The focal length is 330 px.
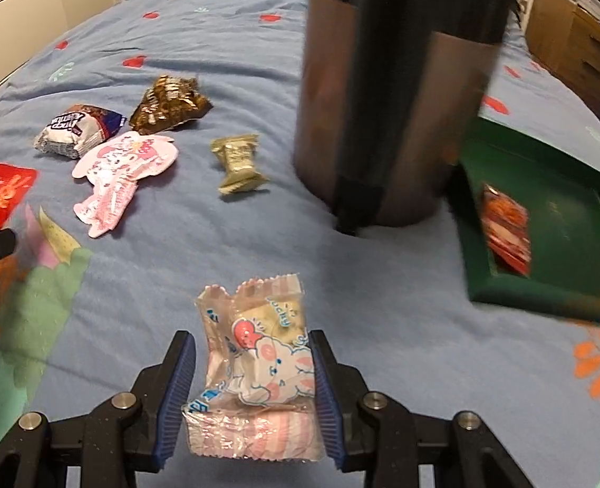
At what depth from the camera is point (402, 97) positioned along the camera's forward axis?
11.0 cm

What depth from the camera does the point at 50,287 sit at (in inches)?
7.27

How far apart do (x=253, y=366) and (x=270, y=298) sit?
0.027 m

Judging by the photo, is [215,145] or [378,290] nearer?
[378,290]

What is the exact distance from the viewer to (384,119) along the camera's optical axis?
118mm

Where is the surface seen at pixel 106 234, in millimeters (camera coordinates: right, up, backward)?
(-145, 8, -213)

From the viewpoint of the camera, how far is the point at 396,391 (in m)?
0.166

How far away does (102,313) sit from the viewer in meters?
0.178

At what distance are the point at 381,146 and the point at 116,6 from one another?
1.182 metres

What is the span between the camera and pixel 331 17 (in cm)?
15.2

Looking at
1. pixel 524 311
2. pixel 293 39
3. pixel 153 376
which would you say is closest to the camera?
pixel 153 376

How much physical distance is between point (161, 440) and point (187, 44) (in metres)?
0.532

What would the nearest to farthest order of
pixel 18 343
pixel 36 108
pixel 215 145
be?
pixel 18 343 → pixel 215 145 → pixel 36 108

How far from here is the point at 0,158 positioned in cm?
26.9

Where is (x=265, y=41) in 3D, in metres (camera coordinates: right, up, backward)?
(-0.042, 0.314, -0.431)

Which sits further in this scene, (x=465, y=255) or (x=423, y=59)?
(x=465, y=255)

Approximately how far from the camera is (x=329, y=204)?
0.247 m

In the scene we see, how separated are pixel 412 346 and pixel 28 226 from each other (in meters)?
0.315

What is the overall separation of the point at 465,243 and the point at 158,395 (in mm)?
229

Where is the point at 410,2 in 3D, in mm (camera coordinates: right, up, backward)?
(40, 77, -79)

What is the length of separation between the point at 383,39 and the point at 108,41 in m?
0.673

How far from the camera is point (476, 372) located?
0.173 metres

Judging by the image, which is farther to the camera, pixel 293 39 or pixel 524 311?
pixel 293 39
